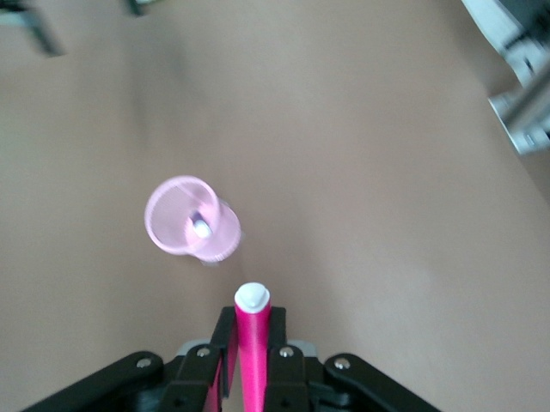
10 inches — is pixel (255, 324) closer than that to the camera? Reply YES or NO. -> YES.
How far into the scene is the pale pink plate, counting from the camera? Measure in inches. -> I can't tell, because I don't see any pale pink plate.
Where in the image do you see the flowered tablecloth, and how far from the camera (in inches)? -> I can't find the flowered tablecloth in this picture.
Find the magenta pen and give the pixel. -> (252, 335)
